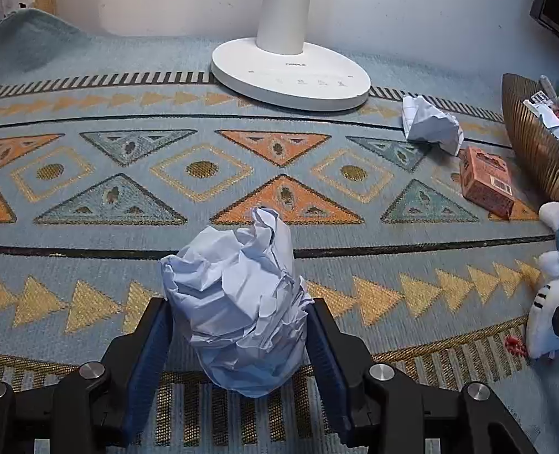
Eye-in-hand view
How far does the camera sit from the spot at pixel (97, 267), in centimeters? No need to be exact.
14 centimeters
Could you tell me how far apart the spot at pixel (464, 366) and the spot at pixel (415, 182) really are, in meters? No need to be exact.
0.14 meters
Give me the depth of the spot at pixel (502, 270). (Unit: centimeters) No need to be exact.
19 centimeters
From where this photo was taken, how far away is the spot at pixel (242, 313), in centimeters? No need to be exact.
9 centimeters
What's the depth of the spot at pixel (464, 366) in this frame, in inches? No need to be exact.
5 inches
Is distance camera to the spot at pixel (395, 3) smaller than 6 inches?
no
